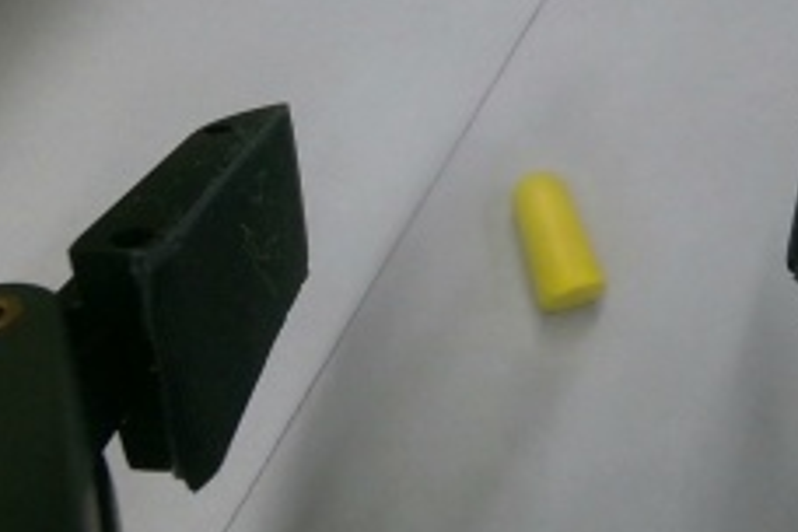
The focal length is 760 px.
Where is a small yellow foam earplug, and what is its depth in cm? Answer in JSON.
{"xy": [565, 271], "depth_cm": 13.0}
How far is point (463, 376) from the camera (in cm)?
13.4
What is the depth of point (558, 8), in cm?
16.0
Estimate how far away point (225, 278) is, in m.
0.088
